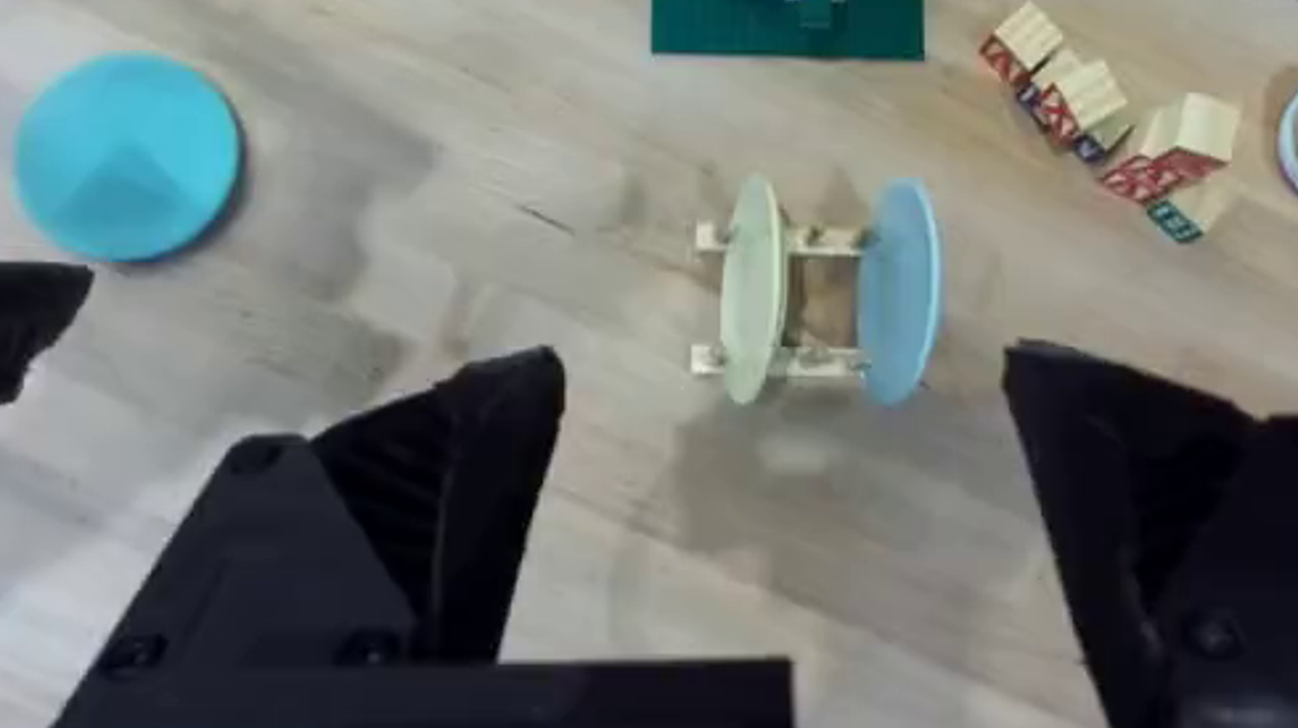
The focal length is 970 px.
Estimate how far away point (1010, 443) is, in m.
0.546
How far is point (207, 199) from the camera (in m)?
0.522
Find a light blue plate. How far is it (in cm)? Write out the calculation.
Pixel: (125, 170)
Opposite edges: (17, 157), (239, 157)
Span in the image = 239 - 17 = 222 px
Actual span ≈ 11.6 cm
Depth = focal length · actual span / span in the image = 970 · 11.6 / 222 = 50.7 cm
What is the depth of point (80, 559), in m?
0.502
